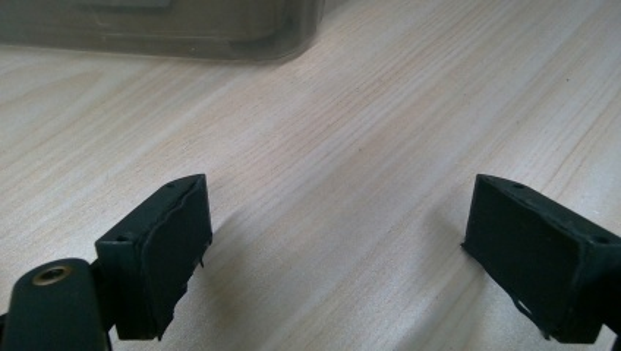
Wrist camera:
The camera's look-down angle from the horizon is 63 deg.
